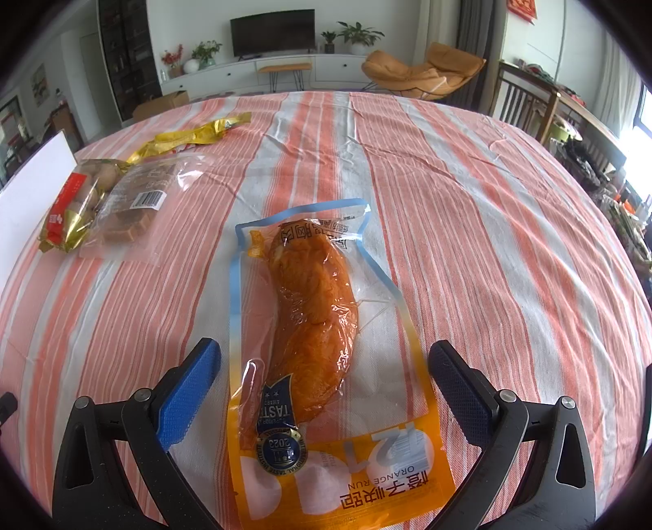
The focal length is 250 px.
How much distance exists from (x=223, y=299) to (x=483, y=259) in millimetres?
164

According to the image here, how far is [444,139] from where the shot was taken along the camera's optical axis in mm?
255

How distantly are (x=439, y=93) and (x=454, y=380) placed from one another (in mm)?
1820

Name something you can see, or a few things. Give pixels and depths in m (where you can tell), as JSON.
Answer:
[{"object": "orange vacuum-packed meat snack", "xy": [314, 322], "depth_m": 0.102}, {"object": "bag", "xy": [73, 212]}, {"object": "packet", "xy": [141, 204], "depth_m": 0.154}]

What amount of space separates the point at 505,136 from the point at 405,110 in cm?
19.1

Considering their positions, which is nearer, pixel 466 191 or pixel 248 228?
pixel 248 228

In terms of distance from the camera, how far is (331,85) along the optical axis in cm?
203.6

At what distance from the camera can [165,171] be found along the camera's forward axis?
0.183 m

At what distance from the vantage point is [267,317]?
0.404ft

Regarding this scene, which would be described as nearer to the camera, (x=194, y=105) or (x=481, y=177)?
(x=481, y=177)

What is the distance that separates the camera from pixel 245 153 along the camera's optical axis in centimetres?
22.4

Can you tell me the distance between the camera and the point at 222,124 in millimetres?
241

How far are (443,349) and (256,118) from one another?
33.4 centimetres

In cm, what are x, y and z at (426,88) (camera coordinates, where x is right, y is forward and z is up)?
(64.1, 116.7, 112.3)

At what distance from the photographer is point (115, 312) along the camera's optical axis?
12.1cm

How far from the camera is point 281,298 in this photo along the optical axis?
117mm

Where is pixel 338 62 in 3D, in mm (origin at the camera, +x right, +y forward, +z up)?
(152, 1847, 2031)

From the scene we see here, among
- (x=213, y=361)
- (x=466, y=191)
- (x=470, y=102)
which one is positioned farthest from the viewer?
(x=470, y=102)
